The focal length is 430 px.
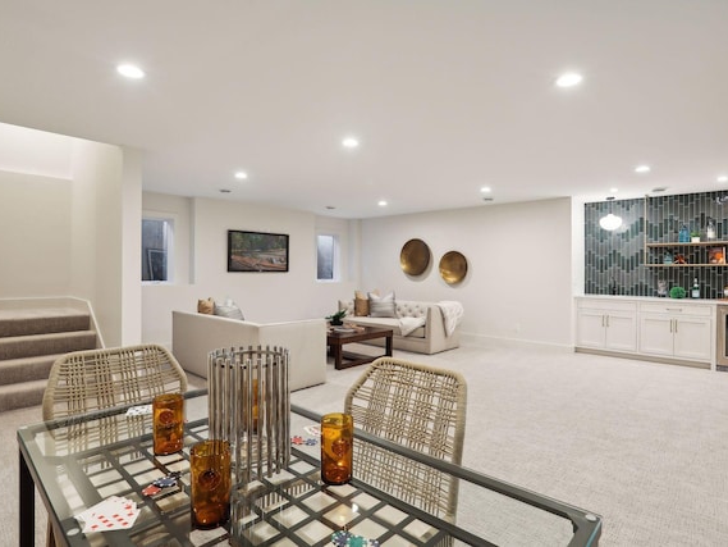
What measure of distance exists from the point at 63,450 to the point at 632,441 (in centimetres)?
347

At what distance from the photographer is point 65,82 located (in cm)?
260

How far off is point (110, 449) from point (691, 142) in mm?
4522

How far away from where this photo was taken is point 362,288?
921cm

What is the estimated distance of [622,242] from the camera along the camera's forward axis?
6531 millimetres

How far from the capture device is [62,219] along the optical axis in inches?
217

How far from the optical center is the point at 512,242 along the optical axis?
22.7 feet

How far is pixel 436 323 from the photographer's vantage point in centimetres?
635

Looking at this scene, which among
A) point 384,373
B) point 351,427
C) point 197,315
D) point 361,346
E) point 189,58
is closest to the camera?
point 351,427

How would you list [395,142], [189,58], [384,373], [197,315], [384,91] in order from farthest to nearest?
[197,315], [395,142], [384,91], [189,58], [384,373]

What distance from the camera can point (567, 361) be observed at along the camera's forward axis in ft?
19.0

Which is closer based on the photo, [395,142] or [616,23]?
[616,23]

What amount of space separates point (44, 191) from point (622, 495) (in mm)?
6613

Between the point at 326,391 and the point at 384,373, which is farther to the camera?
the point at 326,391

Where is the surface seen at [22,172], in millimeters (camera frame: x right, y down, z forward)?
(-4161, -1232, 5303)

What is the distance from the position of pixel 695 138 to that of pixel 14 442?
5.65 m

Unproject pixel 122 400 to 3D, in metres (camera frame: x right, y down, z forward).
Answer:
(-1.00, 0.53, 1.80)

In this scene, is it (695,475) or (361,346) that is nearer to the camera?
(695,475)

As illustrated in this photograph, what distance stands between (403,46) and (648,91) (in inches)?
63.4

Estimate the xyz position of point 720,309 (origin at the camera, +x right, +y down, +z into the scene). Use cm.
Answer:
(447, 45, 527)

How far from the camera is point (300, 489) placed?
110 centimetres

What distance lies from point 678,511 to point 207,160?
463 cm

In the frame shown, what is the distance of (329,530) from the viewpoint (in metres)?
0.93
